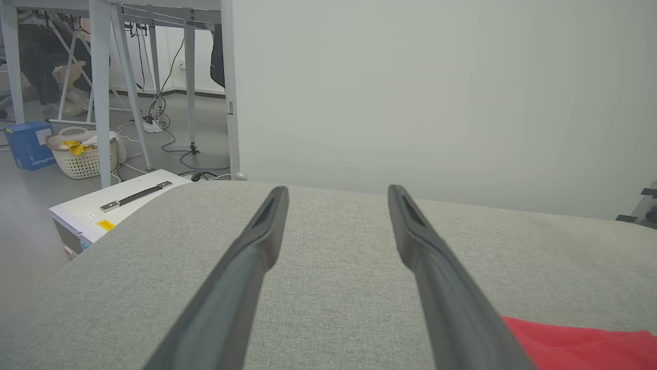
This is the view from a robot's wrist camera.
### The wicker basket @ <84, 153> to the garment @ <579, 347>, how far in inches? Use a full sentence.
The straight-line distance between the wicker basket @ <84, 153> and the garment @ <579, 347> is 55.7 in.

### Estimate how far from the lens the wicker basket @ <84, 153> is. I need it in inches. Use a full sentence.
The image puts the wicker basket @ <84, 153> at a depth of 37.2 in.

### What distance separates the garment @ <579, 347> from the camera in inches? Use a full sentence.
Measured from the camera, the garment @ <579, 347> is 8.6 in away.

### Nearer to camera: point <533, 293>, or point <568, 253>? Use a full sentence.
Point <533, 293> and point <568, 253> differ in depth, and the closer of them is point <533, 293>.

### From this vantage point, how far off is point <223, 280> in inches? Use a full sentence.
Point <223, 280> sits 2.6 in from the camera.

